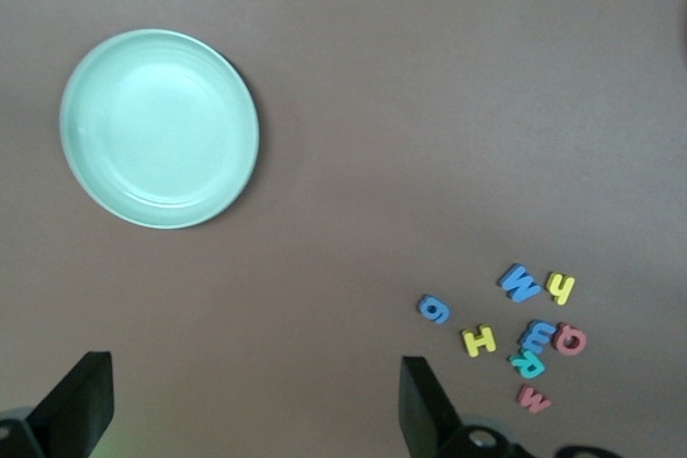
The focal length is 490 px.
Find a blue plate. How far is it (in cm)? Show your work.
Location: (160, 126)
Opposite edges: (61, 129), (258, 129)
Apparent size = 258 − 61 = 197 px
True size ≈ 20.1 cm
Distance = focal length × true size / apparent size = 490 × 20.1 / 197 = 50.0 cm
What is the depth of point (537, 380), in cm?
56.7
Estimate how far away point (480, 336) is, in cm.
55.5
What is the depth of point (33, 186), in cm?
53.5
